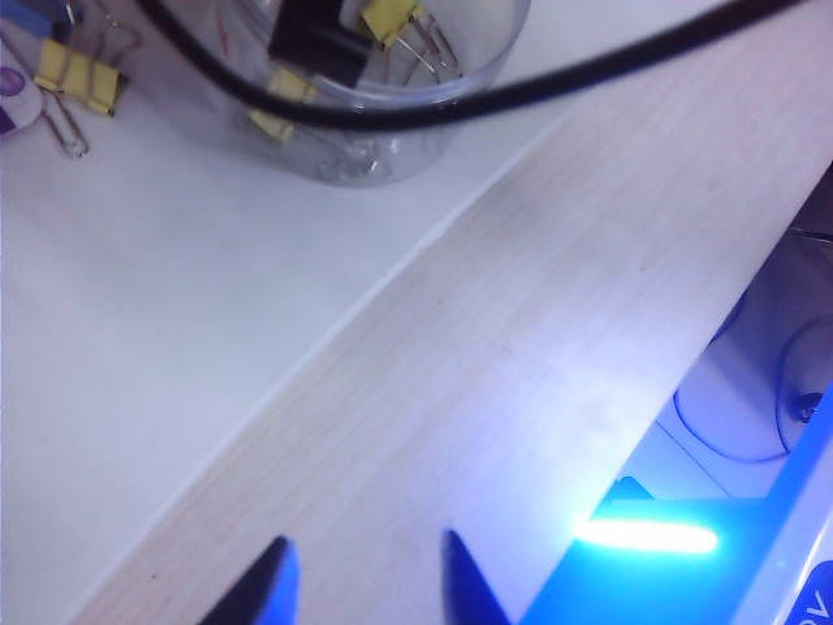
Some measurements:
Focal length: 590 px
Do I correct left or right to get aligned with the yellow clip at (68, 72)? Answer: Left, as far as I can tell.
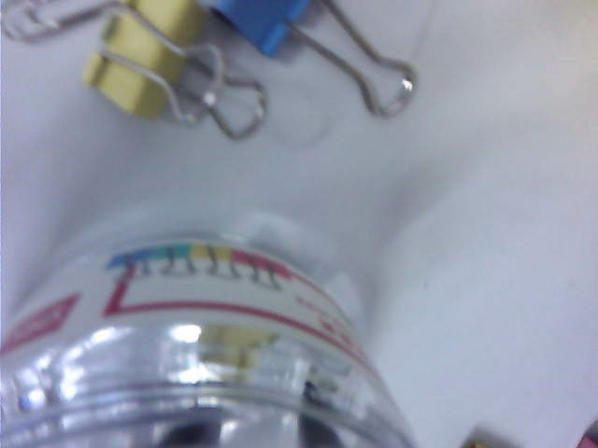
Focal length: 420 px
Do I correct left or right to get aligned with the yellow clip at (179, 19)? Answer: Left, as far as I can tell.
